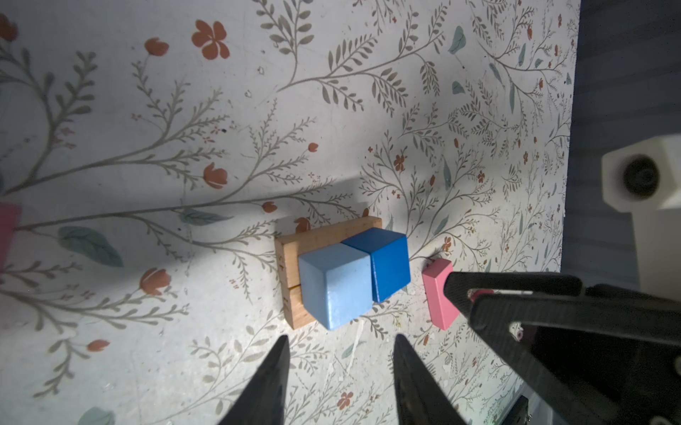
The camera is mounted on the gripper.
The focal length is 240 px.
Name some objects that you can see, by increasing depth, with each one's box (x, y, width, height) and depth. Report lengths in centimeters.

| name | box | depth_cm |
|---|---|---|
| blue cube | [298, 243, 75, 87] | 11.7 |
| wooden block | [275, 216, 107, 113] | 13.3 |
| blue cube | [342, 228, 69, 75] | 13.7 |

